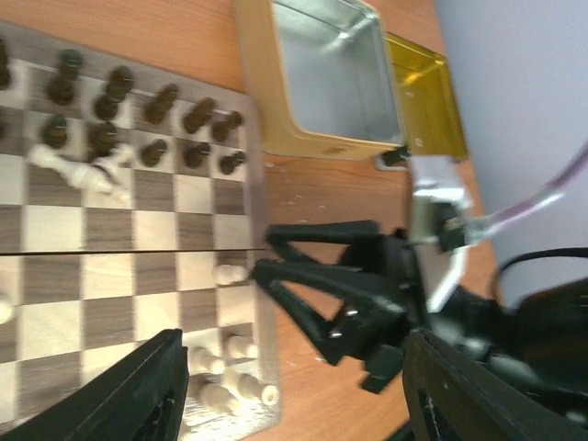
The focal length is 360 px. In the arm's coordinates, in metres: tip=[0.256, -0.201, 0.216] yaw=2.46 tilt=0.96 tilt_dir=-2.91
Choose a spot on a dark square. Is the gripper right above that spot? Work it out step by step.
Dark square: pixel (107, 316)
Going straight down, the gripper lands at: (113, 334)
Error right in the image ≈ -0.005 m
Error up in the image ≈ 0.011 m
Image right, in the arm's axes = (cos(yaw), sin(yaw)) = (cos(2.46), sin(2.46)) = (-0.777, 0.630)
Image up, in the arm's axes = (-sin(yaw), cos(yaw)) = (-0.630, -0.777)
Move = error right × image right + error up × image up = -0.005 × (-0.777, 0.630) + 0.011 × (-0.630, -0.777) = (-0.003, -0.012) m
Goal = tip + move = (0.256, -0.201) + (-0.003, -0.012) = (0.253, -0.213) m
Distance to move = √((-0.003)² + (-0.012)²) = 0.012 m
Lined up (within 0.02 m)? 0.012 < 0.02, so yes
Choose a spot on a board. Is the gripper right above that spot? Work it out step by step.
Board: pixel (101, 273)
Going straight down, the gripper lands at: (113, 334)
Error right in the image ≈ -0.012 m
Error up in the image ≈ 0.038 m
Image right, in the arm's axes = (cos(yaw), sin(yaw)) = (cos(2.46), sin(2.46)) = (-0.777, 0.630)
Image up, in the arm's axes = (-sin(yaw), cos(yaw)) = (-0.630, -0.777)
Move = error right × image right + error up × image up = -0.012 × (-0.777, 0.630) + 0.038 × (-0.630, -0.777) = (-0.015, -0.037) m
Goal = tip + move = (0.256, -0.201) + (-0.015, -0.037) = (0.241, -0.238) m
Distance to move = √((-0.015)² + (-0.037)²) = 0.040 m
Lined up (within 0.02 m)? 0.040 ≥ 0.02, so no
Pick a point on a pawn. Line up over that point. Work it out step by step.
Pawn: pixel (230, 163)
Going straight down, the gripper lands at: (113, 334)
Error right in the image ≈ 0.067 m
Error up in the image ≈ 0.130 m
Image right, in the arm's axes = (cos(yaw), sin(yaw)) = (cos(2.46), sin(2.46)) = (-0.777, 0.630)
Image up, in the arm's axes = (-sin(yaw), cos(yaw)) = (-0.630, -0.777)
Move = error right × image right + error up × image up = 0.067 × (-0.777, 0.630) + 0.130 × (-0.630, -0.777) = (-0.134, -0.059) m
Goal = tip + move = (0.256, -0.201) + (-0.134, -0.059) = (0.122, -0.260) m
Distance to move = √((-0.134)² + (-0.059)²) = 0.146 m
Lined up already (within 0.02 m)? 0.146 ≥ 0.02, so no
